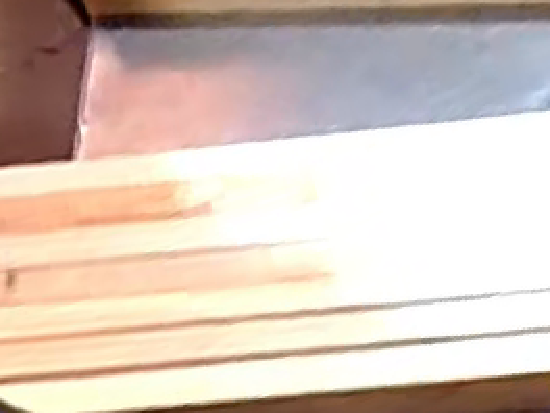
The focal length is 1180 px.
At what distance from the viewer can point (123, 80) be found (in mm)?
607

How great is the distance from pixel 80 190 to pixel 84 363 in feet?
0.249

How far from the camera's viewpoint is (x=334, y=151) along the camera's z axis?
49.6 cm

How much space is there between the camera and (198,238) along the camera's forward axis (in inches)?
19.38

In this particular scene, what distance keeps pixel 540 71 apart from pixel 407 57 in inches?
2.63

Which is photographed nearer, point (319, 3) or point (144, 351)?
point (144, 351)

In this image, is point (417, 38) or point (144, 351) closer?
point (144, 351)

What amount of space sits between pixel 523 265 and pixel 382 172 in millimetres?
72

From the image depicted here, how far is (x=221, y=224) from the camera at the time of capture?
0.493 meters

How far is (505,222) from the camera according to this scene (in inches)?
18.45

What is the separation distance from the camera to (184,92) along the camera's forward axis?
0.605 m

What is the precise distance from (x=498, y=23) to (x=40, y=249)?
0.240 metres

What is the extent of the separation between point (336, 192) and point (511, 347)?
97 millimetres

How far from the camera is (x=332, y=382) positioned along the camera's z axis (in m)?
0.457

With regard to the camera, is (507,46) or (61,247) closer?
(61,247)

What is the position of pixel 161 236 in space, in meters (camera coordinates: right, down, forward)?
(-0.046, 0.013, 0.495)

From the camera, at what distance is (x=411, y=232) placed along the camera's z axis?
474 mm

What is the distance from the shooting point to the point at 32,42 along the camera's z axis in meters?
1.518

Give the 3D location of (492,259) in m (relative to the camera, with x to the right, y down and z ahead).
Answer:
(0.086, 0.021, 0.462)

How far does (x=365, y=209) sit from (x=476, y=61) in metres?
0.130

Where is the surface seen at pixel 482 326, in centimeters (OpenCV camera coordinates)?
(8.1, 4.7, 45.4)
